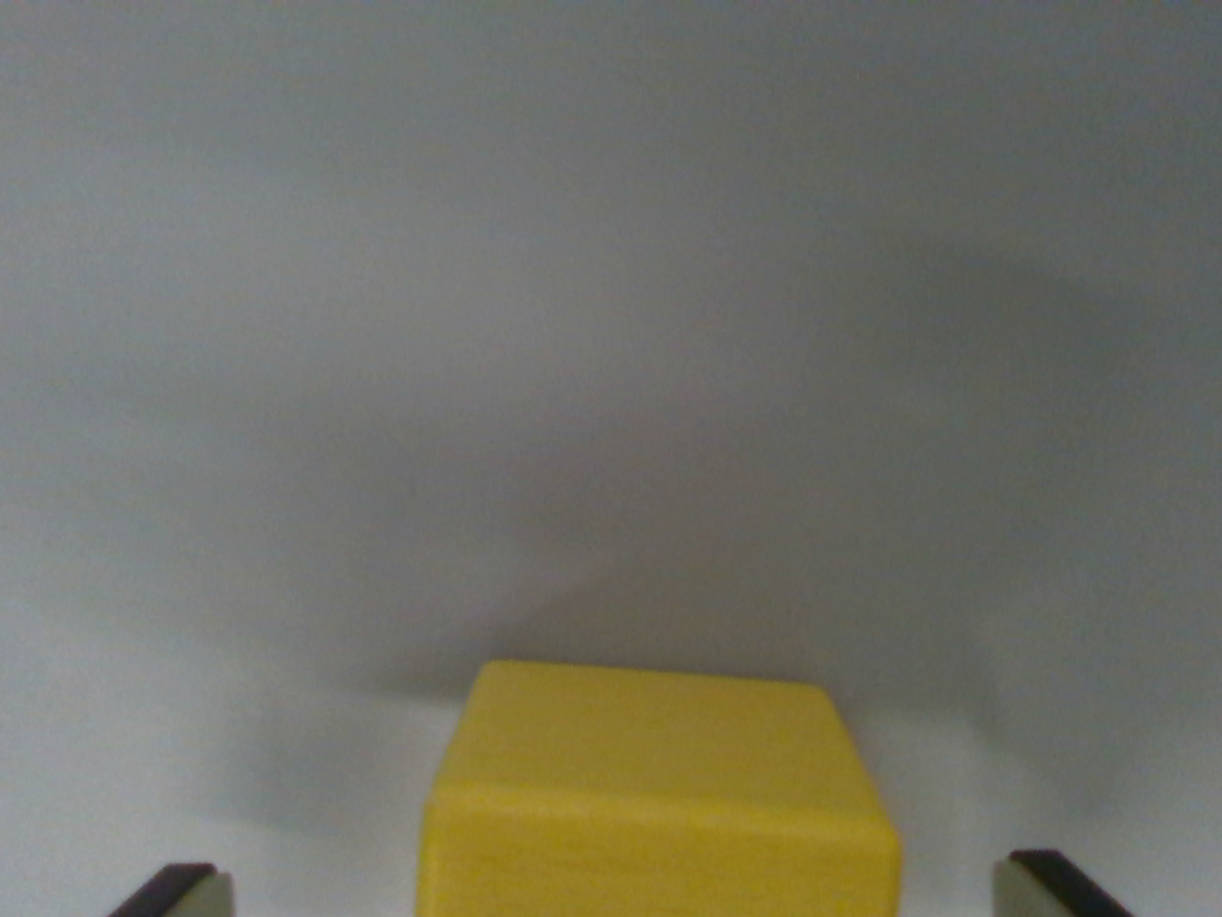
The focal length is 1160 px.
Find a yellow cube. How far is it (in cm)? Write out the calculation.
Location: (600, 791)
Edge pixels: (434, 789), (871, 789)
Size in the image = 871 − 434 = 437 px
Actual size ≈ 4.2 cm
Depth = focal length × actual size / size in the image = 1160 × 4.2 / 437 = 11.1 cm
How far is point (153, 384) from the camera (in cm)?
14.2
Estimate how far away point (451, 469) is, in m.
0.142
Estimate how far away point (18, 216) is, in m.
0.139
